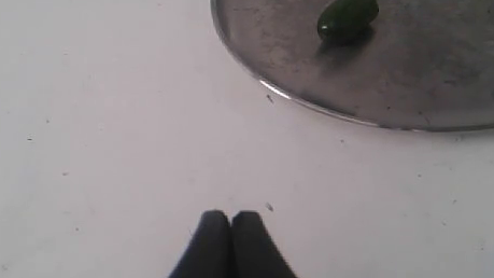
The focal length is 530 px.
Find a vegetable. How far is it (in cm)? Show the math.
Location: (343, 19)
Endpoints: (337, 0), (357, 34)
Span in the image = sqrt((357 - 337)**2 + (34 - 0)**2) = 39 px
Actual span ~ 2.4 cm
Depth = focal length * actual span / span in the image = 530 * 2.4 / 39 = 32.6 cm
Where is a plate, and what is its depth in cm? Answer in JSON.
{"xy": [465, 49], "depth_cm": 31.6}
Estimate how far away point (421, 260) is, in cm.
22.4
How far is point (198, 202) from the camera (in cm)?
25.4
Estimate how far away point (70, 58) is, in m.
0.34
